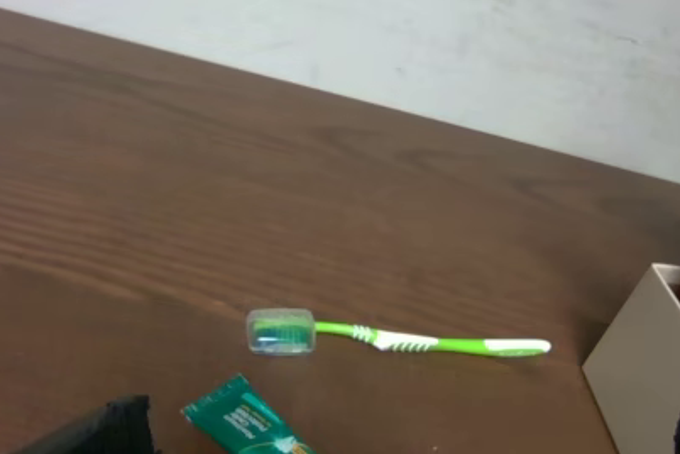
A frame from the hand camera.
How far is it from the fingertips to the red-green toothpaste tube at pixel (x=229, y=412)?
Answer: 19.0 cm
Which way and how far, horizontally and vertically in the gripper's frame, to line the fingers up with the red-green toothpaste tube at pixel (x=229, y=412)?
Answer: left by 8.3 cm, down by 12.0 cm
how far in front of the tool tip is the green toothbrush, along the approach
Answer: 18.0 cm
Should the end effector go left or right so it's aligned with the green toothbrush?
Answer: left
